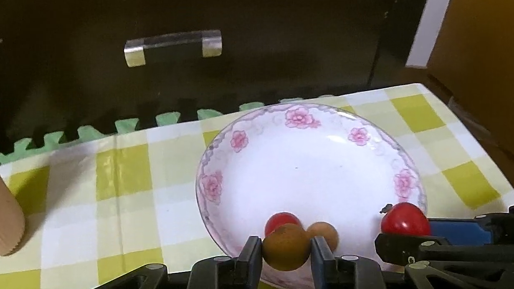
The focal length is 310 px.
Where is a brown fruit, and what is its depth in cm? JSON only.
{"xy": [321, 226], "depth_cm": 21.8}
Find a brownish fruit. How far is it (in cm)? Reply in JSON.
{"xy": [286, 245], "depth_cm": 13.9}
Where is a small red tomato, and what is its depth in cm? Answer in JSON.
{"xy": [405, 219], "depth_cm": 17.7}
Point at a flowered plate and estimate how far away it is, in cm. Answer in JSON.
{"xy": [312, 160], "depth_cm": 28.7}
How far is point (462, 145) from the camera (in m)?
0.333
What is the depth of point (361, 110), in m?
0.347
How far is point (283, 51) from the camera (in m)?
0.306
